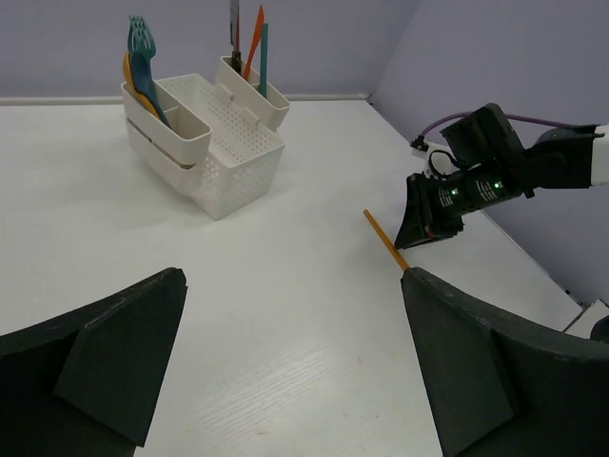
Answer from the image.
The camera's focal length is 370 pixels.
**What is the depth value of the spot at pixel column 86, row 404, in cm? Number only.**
8.8

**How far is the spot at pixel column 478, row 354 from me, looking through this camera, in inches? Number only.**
3.2

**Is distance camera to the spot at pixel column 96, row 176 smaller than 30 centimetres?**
No.

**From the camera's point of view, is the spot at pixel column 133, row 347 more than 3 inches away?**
Yes.

